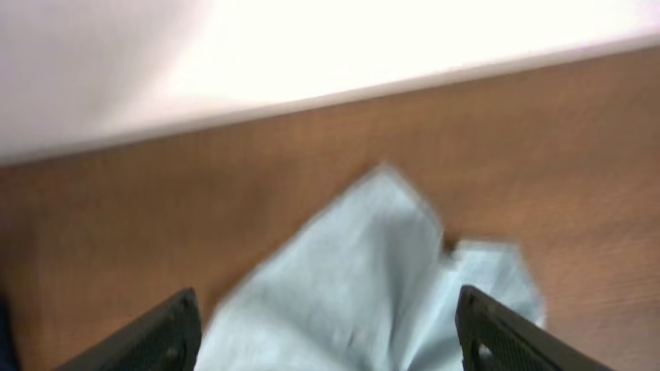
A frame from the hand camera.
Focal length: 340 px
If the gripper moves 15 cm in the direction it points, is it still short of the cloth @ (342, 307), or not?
no
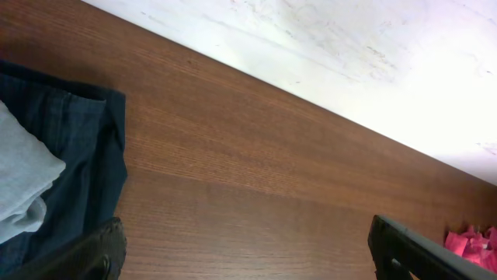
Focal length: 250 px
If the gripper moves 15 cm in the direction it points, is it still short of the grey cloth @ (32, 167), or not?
no
